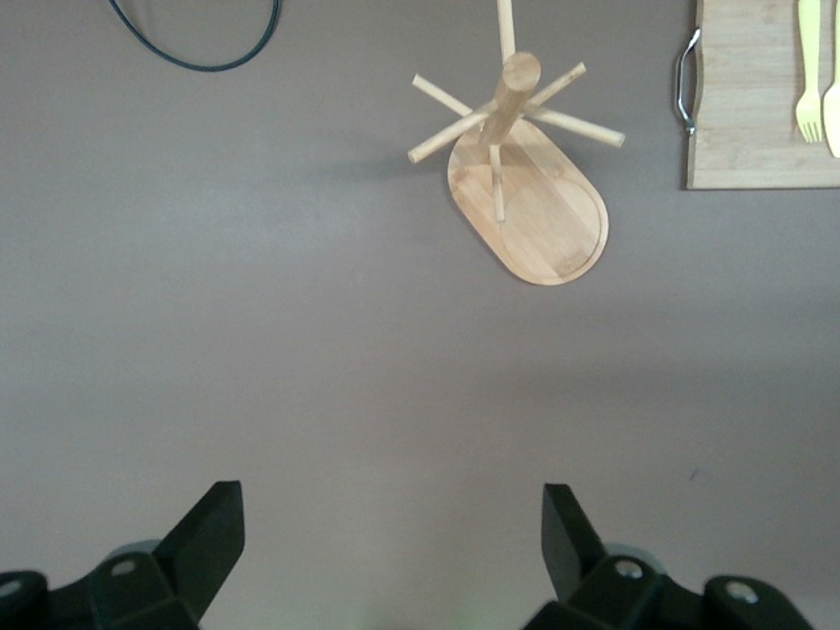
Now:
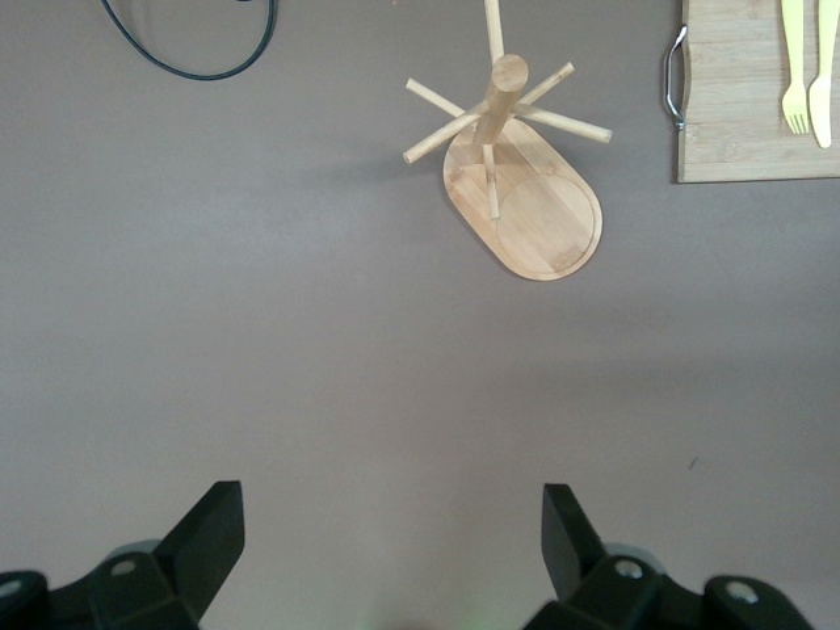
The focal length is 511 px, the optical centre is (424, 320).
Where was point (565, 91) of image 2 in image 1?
[575, 92]
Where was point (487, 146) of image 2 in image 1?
[494, 146]
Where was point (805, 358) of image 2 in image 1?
[810, 371]
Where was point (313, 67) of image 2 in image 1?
[317, 61]
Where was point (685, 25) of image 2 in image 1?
[699, 28]
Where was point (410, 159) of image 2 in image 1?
[415, 158]
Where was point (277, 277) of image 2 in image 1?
[276, 275]
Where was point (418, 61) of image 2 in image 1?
[425, 57]
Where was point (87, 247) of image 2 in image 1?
[82, 239]
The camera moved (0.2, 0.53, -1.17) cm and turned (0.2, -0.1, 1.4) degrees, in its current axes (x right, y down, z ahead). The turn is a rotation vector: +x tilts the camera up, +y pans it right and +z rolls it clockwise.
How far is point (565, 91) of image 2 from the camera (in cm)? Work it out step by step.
Match in image 1: (575, 92)
Lens distortion: small
Without the rotation = (575, 92) rotated by (-0.2, 0.1, -1.4) degrees = (570, 90)
Disparity in x = 570 - 565 = 5 px, too small to triangulate
Depth ≈ 60.7 cm
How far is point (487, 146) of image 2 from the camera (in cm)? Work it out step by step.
Match in image 1: (494, 146)
Lens distortion: small
Without the rotation = (494, 146) rotated by (-0.2, 0.1, -1.4) degrees = (491, 146)
Disparity in x = 491 - 487 = 4 px, too small to triangulate
Depth ≈ 53.1 cm
